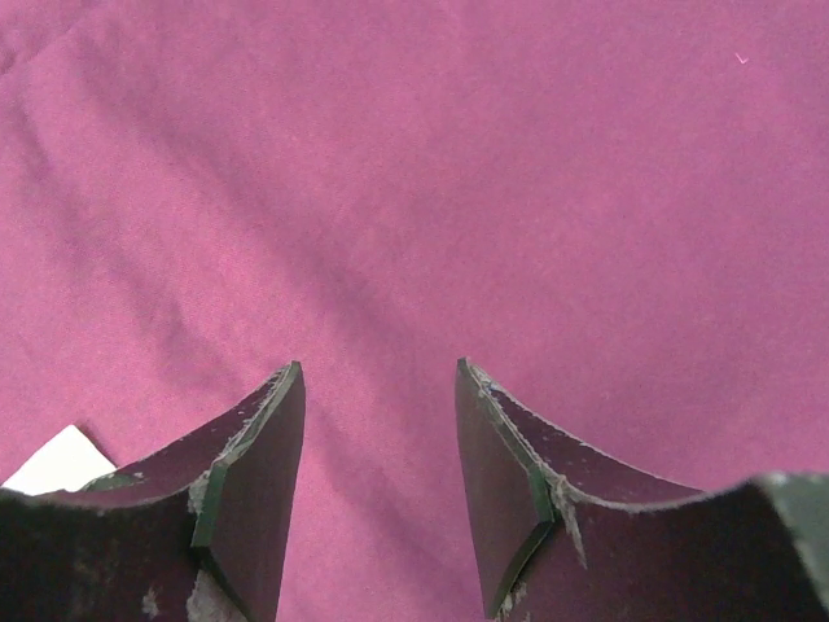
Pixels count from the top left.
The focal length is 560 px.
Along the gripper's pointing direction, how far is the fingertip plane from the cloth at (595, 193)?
Something like 10.7 cm.

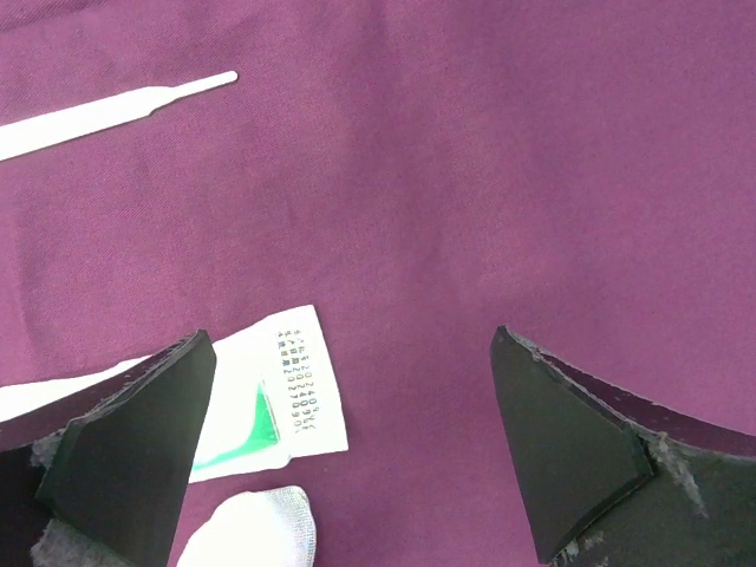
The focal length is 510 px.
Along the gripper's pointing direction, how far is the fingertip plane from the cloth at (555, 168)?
Something like 8.5 cm.

